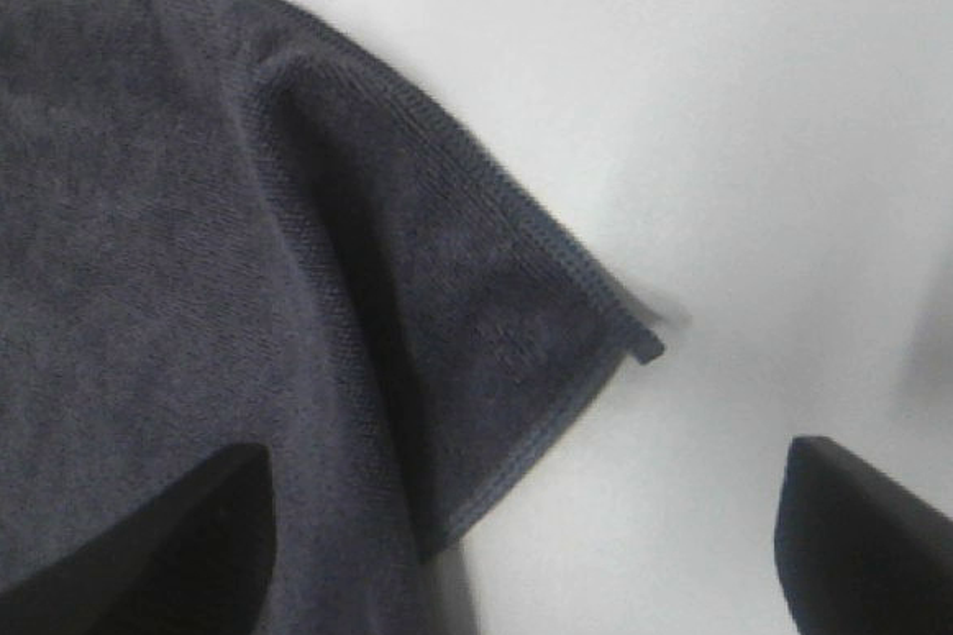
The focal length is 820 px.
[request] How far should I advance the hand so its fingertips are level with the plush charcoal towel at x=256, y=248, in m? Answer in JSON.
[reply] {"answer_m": 0.107}
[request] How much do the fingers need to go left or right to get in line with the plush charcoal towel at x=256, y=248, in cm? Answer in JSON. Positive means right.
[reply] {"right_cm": -6.8}
